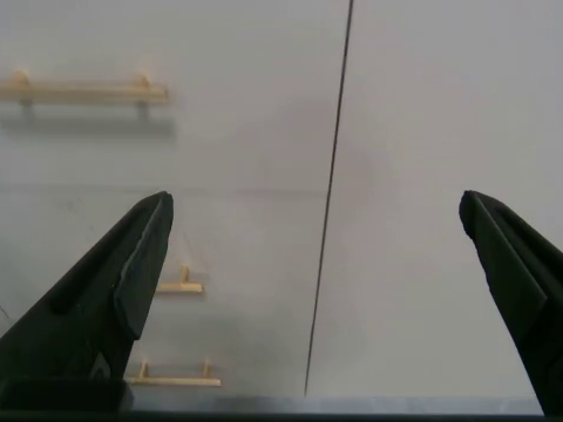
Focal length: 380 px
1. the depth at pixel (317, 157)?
34.8 cm
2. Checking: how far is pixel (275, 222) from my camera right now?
39.9 cm
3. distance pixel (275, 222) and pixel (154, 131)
14.7 cm
